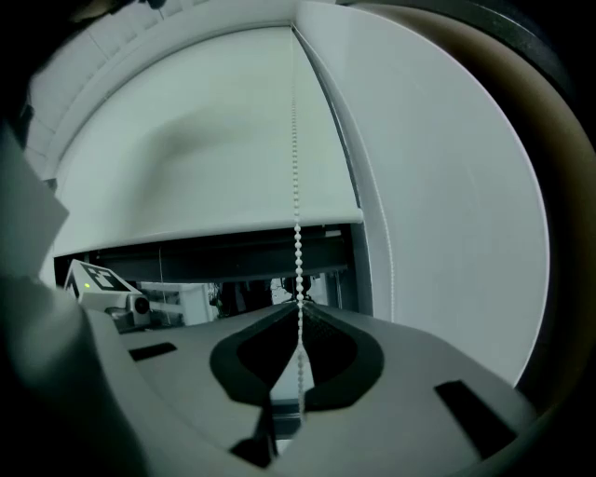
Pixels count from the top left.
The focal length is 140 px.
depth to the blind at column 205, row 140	210 mm.
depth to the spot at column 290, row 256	284 mm.
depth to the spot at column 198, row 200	195 mm.
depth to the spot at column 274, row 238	274 mm.
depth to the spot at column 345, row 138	271 mm.
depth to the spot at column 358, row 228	249 mm.
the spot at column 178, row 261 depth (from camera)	267 mm.
